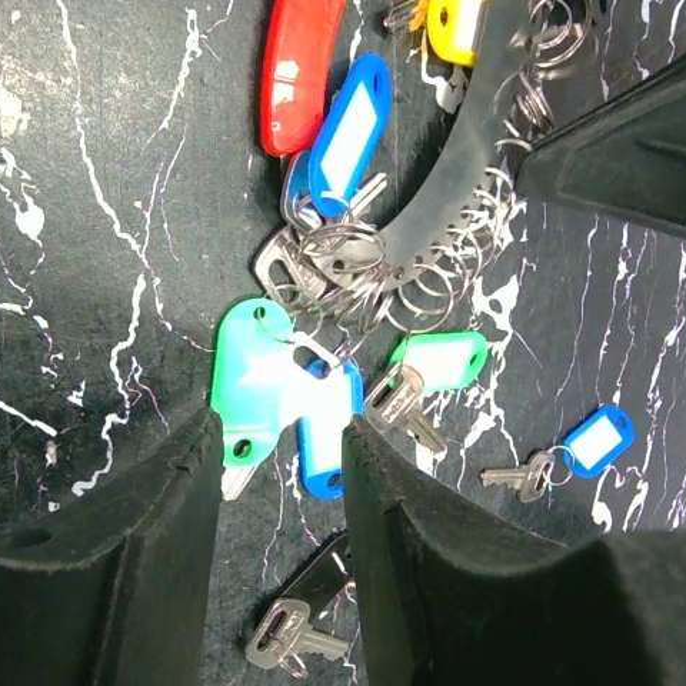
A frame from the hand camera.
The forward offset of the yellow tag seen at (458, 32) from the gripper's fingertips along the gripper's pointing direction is 10.4 cm.
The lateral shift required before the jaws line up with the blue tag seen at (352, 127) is 1.9 cm to the right.
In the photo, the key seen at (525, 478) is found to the right of the gripper.
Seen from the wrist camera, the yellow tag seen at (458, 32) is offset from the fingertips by 5.2 cm to the right.
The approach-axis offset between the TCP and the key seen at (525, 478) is 5.1 cm.
